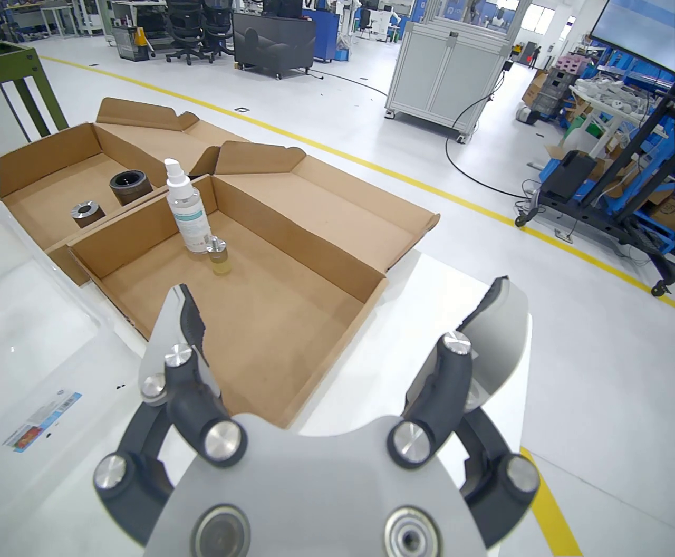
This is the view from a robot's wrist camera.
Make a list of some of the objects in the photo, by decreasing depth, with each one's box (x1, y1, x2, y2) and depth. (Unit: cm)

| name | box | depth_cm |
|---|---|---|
| black office chair | [358, 8, 372, 39] | 582.2 |
| cardboard box | [522, 70, 547, 107] | 382.3 |
| blue cabinet | [302, 9, 340, 62] | 370.9 |
| black office chair | [202, 0, 234, 57] | 321.1 |
| black office chair | [166, 0, 214, 65] | 299.9 |
| grey metal cabinet | [385, 0, 530, 142] | 226.0 |
| cardboard box | [0, 98, 245, 284] | 52.6 |
| cardboard box | [70, 142, 439, 427] | 35.8 |
| silver metal cylinder | [110, 170, 152, 206] | 35.6 |
| silver metal cylinder | [71, 200, 105, 228] | 34.1 |
| small glass bottle | [207, 236, 232, 276] | 33.0 |
| white spray bottle | [164, 159, 211, 254] | 31.2 |

